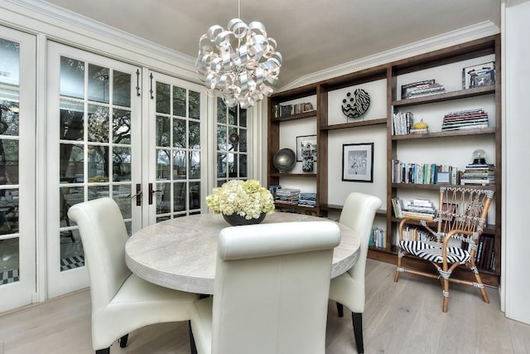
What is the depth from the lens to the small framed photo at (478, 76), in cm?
246.9
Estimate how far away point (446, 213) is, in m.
2.52
